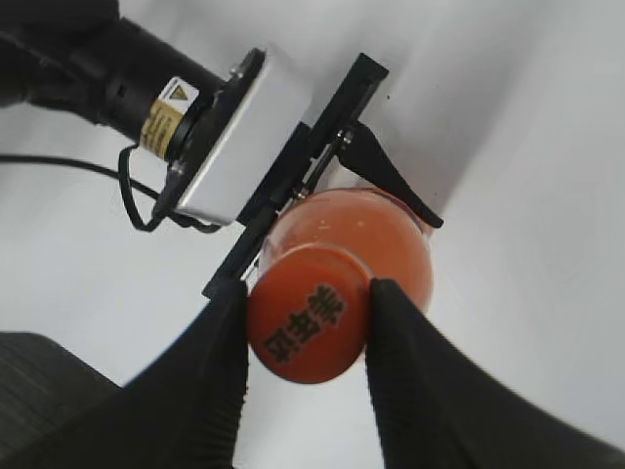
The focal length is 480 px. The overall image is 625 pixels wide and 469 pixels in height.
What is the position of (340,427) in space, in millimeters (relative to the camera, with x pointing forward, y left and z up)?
(409, -22, -178)

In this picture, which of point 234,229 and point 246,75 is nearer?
point 246,75

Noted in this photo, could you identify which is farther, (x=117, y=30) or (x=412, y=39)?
(x=412, y=39)

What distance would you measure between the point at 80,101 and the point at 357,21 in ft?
0.703

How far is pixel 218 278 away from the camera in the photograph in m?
0.338

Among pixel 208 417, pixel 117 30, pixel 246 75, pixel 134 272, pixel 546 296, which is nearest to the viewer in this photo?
pixel 208 417

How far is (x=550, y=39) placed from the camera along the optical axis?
0.350 metres

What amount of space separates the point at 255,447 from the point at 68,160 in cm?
30.3

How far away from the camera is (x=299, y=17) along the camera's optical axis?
387 millimetres

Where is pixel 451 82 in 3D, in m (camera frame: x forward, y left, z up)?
(0.368, -0.105, 0.104)

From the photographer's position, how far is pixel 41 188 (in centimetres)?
44.1

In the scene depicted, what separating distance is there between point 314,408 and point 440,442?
37.6cm

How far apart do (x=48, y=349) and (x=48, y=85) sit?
287 millimetres

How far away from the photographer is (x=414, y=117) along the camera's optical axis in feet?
1.233

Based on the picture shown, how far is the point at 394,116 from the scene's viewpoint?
37.9 cm

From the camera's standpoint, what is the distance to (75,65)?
0.266 meters

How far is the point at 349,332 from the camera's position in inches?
4.47

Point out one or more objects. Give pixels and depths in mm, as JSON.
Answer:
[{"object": "cap", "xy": [308, 325], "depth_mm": 114}]
